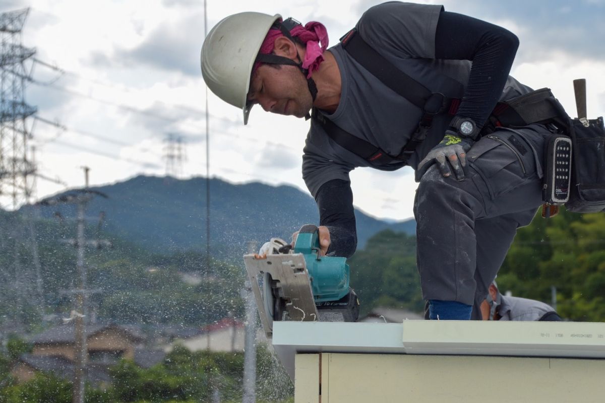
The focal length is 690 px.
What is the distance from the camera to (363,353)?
5.84 feet

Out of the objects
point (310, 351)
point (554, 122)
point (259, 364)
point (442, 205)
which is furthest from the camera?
point (259, 364)

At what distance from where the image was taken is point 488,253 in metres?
2.88

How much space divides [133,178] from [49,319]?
8.92 feet

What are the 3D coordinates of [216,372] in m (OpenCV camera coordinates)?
(-0.71, 1.41, 5.70)

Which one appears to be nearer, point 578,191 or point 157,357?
point 578,191

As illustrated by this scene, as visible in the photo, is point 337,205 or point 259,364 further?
point 259,364

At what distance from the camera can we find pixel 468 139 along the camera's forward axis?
237 centimetres

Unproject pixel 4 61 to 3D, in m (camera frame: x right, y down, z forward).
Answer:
(-4.22, -1.98, 9.80)

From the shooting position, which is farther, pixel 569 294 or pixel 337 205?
pixel 569 294

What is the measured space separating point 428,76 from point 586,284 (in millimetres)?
17041

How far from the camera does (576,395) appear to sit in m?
1.67

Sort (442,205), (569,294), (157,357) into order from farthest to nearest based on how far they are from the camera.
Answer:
(569,294), (157,357), (442,205)

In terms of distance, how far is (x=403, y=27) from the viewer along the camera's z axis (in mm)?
2479

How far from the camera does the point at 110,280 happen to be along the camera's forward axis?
5938 mm

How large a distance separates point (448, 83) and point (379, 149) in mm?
379

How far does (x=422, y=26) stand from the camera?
2.46 meters

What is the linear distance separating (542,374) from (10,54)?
9788 millimetres

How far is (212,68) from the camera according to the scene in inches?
104

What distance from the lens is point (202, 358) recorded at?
568 centimetres

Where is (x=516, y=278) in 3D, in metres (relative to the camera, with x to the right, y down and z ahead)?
(5.87, 2.12, 18.98)

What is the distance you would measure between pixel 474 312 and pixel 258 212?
3156mm

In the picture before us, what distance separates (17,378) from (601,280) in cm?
1524
